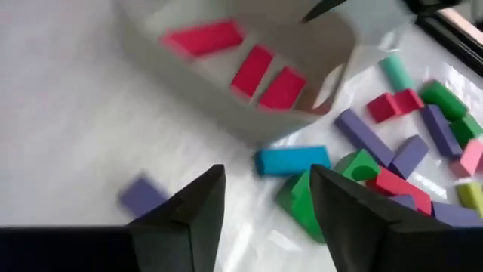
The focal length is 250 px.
the purple block at (141, 194) L/R of the jaws: left
the blue block at (291, 159) horizontal side vs hand: right
Image vertical correction to aim the gripper at the purple block at (141, 194): down
